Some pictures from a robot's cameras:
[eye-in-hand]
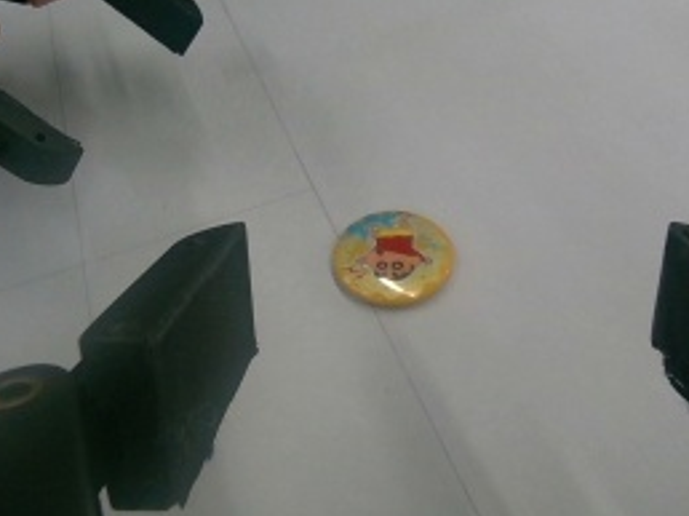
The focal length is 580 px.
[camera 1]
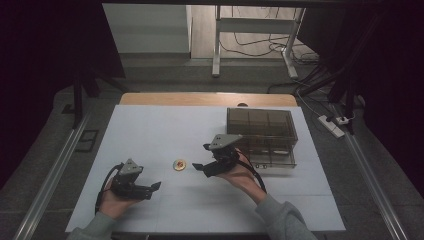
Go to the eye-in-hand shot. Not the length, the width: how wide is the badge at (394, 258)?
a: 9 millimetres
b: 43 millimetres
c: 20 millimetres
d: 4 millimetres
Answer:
b
